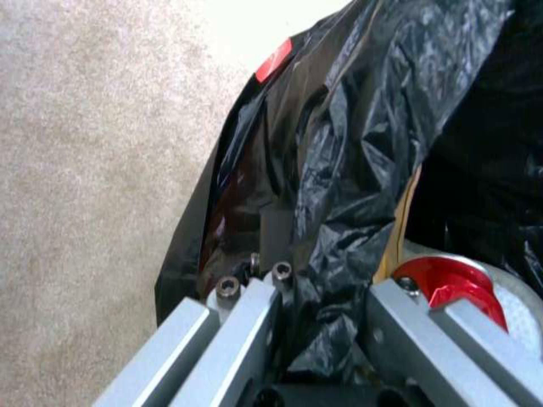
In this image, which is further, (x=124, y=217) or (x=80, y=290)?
(x=124, y=217)

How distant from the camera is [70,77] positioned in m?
0.417

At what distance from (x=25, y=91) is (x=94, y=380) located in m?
0.307

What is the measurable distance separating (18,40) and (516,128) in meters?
0.575

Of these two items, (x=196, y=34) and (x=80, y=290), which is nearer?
(x=80, y=290)

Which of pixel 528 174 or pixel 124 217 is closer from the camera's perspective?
pixel 528 174

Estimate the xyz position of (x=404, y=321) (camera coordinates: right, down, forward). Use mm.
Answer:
(39, 26, 80)

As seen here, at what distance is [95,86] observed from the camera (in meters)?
0.432

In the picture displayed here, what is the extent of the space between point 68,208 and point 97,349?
0.141 metres

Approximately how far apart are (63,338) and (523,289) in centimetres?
43.4

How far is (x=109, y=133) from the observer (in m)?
0.418

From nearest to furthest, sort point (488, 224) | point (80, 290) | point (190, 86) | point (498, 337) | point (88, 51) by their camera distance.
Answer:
point (498, 337) < point (488, 224) < point (80, 290) < point (88, 51) < point (190, 86)

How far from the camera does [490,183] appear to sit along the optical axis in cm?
17.8

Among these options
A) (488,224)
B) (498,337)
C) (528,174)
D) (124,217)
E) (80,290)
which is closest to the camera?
(498,337)

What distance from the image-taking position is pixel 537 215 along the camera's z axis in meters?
0.172

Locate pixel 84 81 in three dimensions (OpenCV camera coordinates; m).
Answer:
(-0.290, -0.142, 0.426)

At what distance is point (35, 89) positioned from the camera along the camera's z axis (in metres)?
0.384

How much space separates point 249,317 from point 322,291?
0.078 feet

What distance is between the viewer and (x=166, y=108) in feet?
1.598

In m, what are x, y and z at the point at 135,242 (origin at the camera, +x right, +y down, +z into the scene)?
(-0.191, 0.042, 0.389)

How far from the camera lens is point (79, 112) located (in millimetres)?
405

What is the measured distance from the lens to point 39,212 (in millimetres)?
340
